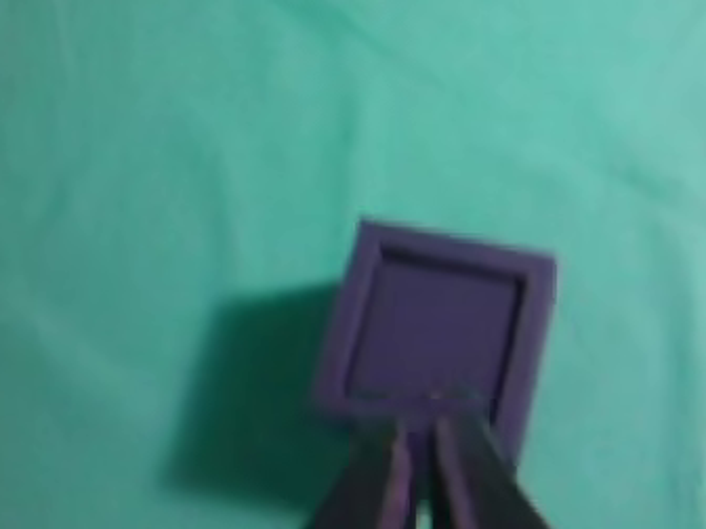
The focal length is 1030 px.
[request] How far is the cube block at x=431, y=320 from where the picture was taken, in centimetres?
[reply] 40.5 cm
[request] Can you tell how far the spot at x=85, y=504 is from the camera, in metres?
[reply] 0.488 m
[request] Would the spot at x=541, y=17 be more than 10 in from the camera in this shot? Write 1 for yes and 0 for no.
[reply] 1
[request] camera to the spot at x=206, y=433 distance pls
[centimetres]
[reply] 48.7 cm
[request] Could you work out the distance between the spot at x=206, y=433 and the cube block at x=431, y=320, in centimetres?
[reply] 13.9 cm
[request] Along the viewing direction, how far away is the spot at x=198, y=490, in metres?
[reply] 0.480 m
